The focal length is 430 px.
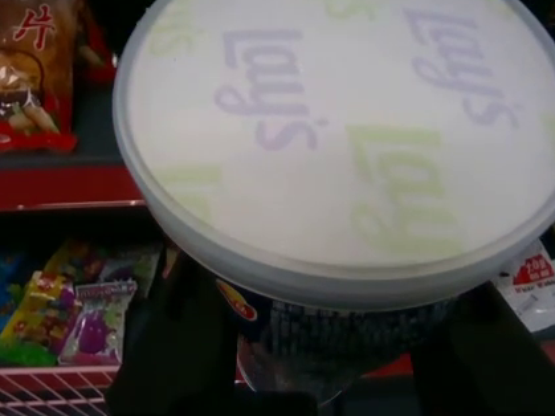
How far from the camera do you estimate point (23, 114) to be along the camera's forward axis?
0.412 m

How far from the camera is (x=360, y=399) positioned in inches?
39.54

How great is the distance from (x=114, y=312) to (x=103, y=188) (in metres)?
0.389

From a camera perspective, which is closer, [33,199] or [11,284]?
[33,199]

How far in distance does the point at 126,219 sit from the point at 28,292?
0.209 metres

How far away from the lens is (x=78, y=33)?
509 mm

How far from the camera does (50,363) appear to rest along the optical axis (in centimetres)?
68.0

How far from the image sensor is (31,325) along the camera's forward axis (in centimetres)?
72.2

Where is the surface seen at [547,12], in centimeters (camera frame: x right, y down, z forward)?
(35.4, -25.5, 55.5)

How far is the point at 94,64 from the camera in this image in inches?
20.70

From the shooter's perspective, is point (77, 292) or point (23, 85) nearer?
point (23, 85)

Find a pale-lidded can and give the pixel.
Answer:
(350,134)

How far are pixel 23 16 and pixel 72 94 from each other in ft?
0.282

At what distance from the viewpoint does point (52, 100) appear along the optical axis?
42.6cm

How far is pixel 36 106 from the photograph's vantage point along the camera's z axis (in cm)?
41.3

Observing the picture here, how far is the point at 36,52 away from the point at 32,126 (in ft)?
0.252

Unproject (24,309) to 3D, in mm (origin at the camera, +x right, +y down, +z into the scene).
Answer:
(-431, 173, 744)
